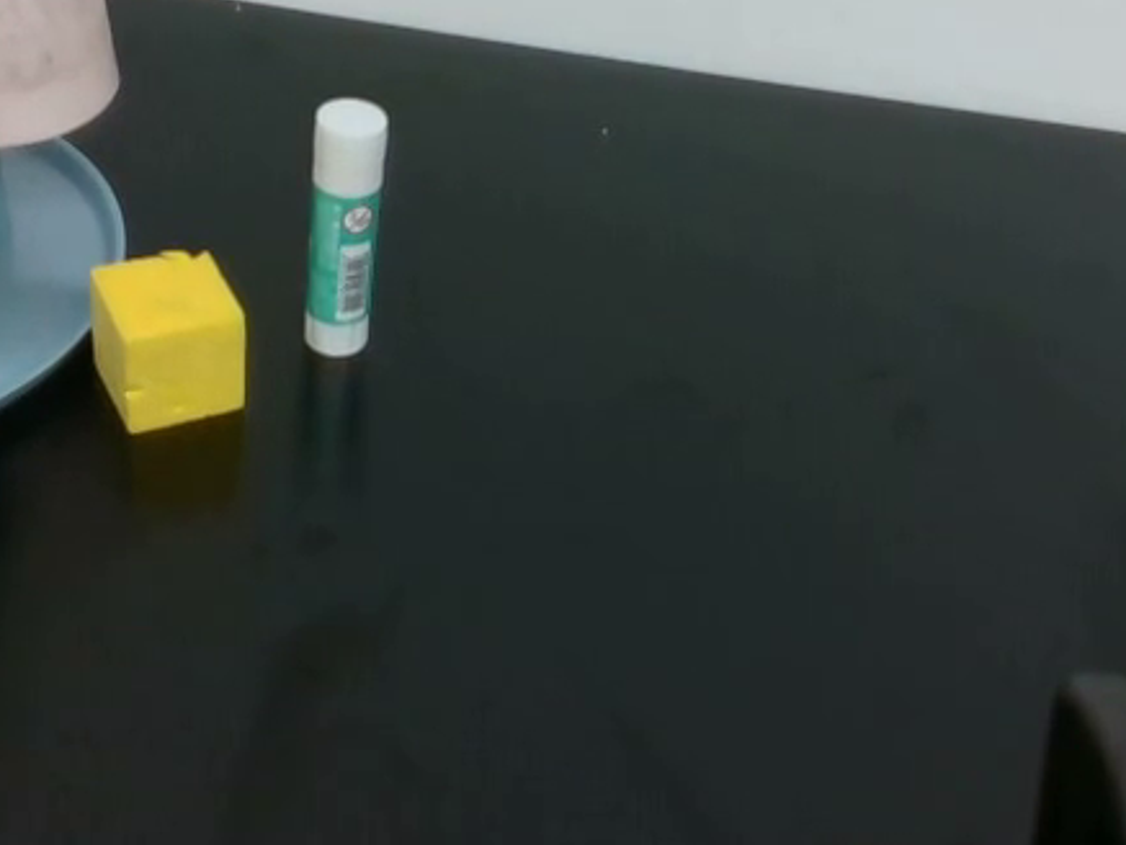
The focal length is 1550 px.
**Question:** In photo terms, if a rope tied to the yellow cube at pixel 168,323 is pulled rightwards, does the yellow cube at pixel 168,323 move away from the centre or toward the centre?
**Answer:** toward the centre

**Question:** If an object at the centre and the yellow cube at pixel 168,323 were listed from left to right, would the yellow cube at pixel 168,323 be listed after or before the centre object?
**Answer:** before

